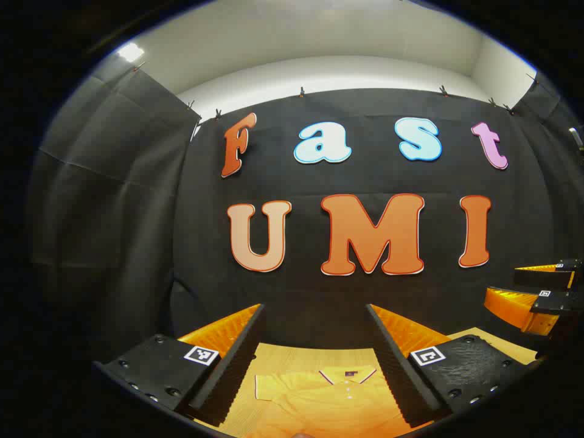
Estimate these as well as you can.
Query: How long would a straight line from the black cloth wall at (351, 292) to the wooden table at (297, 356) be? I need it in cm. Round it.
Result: Approximately 35 centimeters.
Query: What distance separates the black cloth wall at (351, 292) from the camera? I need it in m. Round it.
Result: Approximately 0.65 meters.
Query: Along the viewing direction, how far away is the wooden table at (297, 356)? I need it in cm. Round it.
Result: Approximately 55 centimeters.
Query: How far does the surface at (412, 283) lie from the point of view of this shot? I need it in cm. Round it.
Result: Approximately 59 centimeters.
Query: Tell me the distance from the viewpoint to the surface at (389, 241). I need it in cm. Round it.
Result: Approximately 62 centimeters.
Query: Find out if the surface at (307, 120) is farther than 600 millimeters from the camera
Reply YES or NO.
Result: YES.
